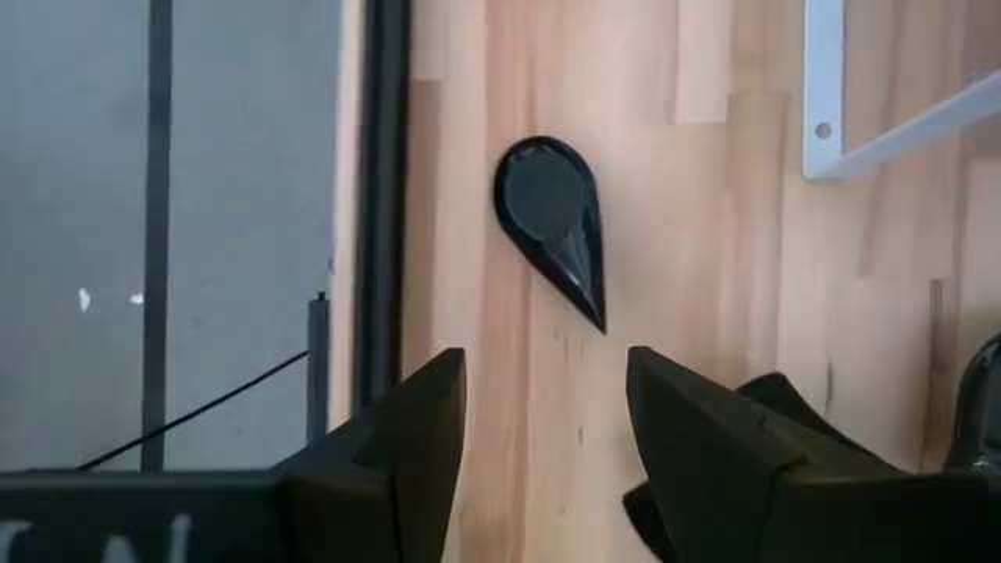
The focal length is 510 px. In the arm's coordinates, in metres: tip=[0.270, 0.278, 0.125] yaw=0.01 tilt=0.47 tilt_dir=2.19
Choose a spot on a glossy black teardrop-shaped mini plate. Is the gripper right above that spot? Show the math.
Glossy black teardrop-shaped mini plate: at (543, 180)
Where the gripper would land: (608, 335)
Gap right in the picture ≈ -0.027 m
Gap up in the picture ≈ 0.072 m
Picture right, in the arm's axes = (cos(yaw), sin(yaw)) = (cos(0.01), sin(0.01)) = (1.000, 0.010)
Picture up, in the arm's axes = (-sin(yaw), cos(yaw)) = (-0.010, 1.000)
Move = gap right × picture right + gap up × picture up = -0.027 × (1.000, 0.010) + 0.072 × (-0.010, 1.000) = (-0.028, 0.072) m
Target = tip + move = (0.270, 0.278) + (-0.028, 0.072) = (0.242, 0.350) m
Length of the move = √((-0.028)² + 0.072²) = 0.077 m
Lined up (within 0.02 m)? 0.077 ≥ 0.02, so no
